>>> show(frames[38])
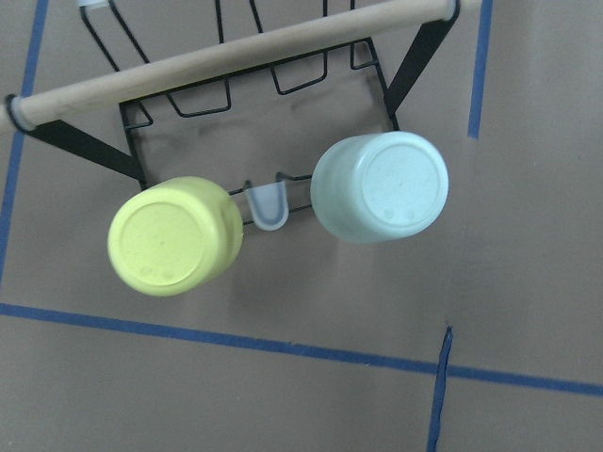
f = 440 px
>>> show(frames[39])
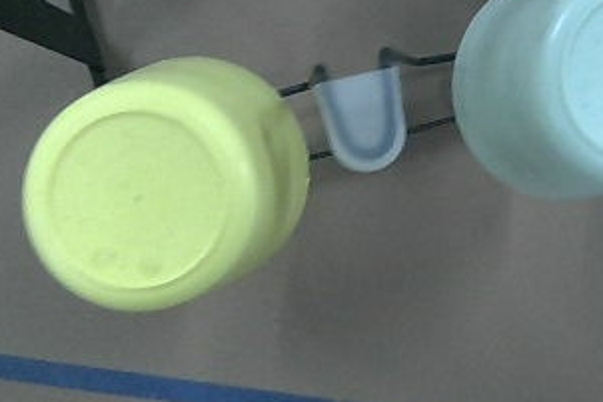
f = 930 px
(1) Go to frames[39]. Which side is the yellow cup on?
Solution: left
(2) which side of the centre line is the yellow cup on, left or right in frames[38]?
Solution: left
